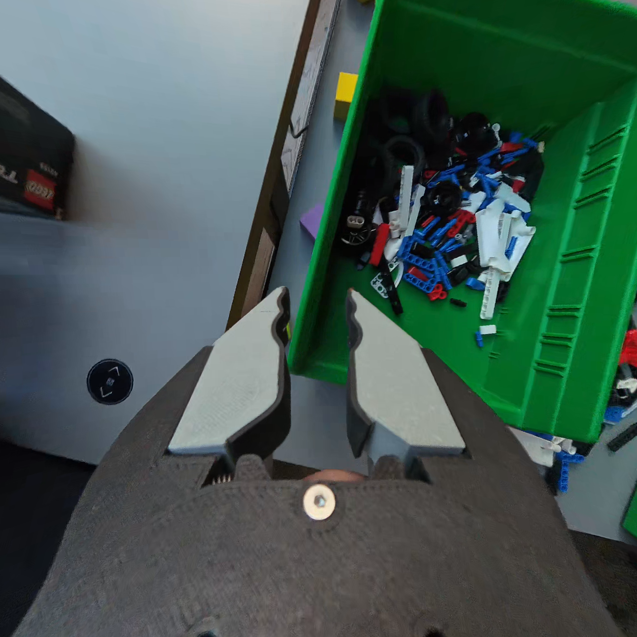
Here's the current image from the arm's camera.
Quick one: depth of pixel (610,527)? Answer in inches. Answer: 11.1 in.
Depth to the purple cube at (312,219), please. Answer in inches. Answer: 9.8 in.
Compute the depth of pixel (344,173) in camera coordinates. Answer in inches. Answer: 7.8 in.
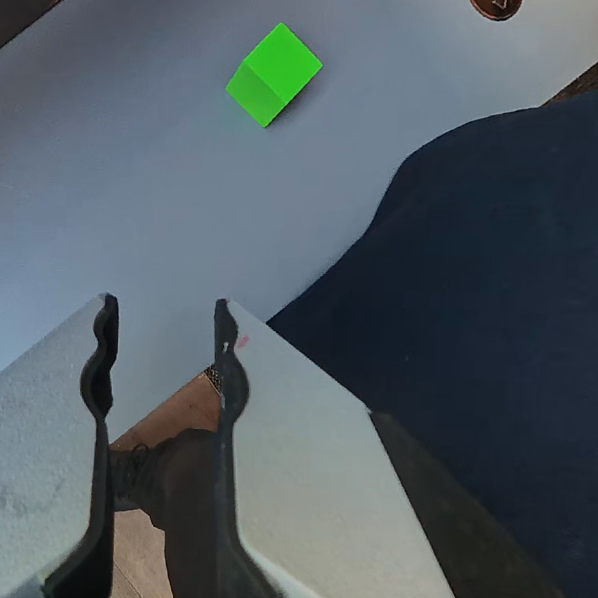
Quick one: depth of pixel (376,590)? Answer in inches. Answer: 2.7 in.
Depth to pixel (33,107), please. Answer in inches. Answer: 8.7 in.
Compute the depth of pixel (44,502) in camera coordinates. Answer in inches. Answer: 2.7 in.
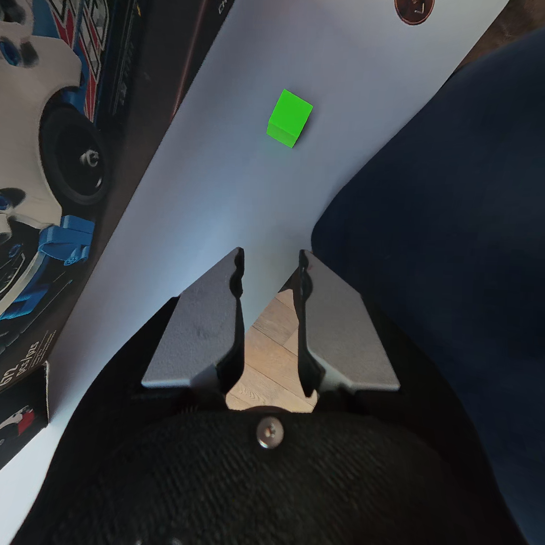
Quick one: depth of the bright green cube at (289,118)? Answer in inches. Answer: 6.8 in.
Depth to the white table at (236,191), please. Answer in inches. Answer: 8.0 in.
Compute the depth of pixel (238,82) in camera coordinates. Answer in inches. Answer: 7.4 in.
